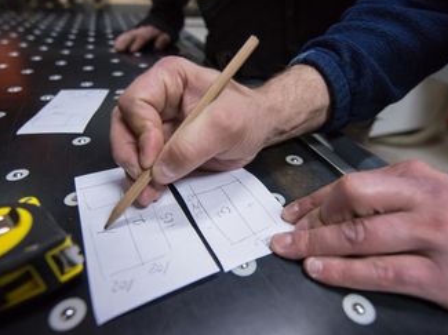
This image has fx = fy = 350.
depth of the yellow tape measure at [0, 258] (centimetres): 15.3
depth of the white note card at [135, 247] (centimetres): 20.9
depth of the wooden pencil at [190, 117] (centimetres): 23.3
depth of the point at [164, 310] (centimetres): 18.1
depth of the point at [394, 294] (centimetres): 19.4
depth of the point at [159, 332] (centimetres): 17.2
